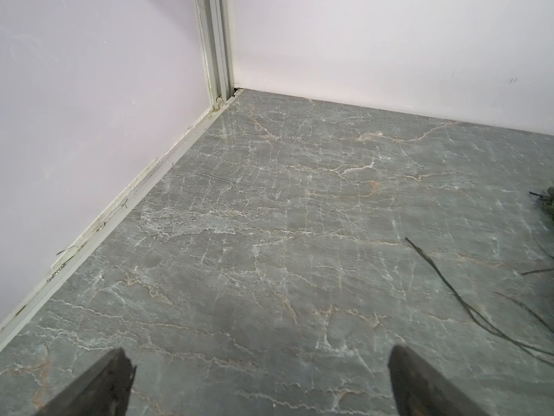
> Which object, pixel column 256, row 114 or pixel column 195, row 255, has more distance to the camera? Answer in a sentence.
Depth comparison of pixel column 256, row 114 and pixel column 195, row 255: the farther is pixel column 256, row 114.
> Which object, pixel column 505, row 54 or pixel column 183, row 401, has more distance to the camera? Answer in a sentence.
Depth comparison of pixel column 505, row 54 and pixel column 183, row 401: the farther is pixel column 505, row 54.
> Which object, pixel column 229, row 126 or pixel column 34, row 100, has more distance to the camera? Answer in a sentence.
Depth comparison of pixel column 229, row 126 and pixel column 34, row 100: the farther is pixel column 229, row 126.
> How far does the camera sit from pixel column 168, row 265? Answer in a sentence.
From where the picture was taken, pixel column 168, row 265 is about 21.4 cm away.
